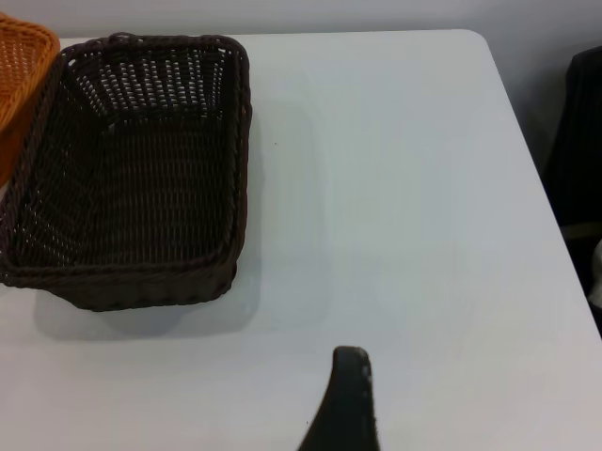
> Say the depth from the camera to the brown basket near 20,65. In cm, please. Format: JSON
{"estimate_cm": 67.4}
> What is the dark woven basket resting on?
A smooth white tabletop
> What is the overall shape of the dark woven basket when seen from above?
Rectangular
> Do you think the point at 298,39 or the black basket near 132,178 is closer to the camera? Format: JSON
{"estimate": "black basket near 132,178"}
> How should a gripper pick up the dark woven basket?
Grip it firmly by the rim and lift it slowly, keeping it level.
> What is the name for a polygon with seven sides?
A heptagon
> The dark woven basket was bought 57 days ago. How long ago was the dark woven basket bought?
It was bought 57 days ago.
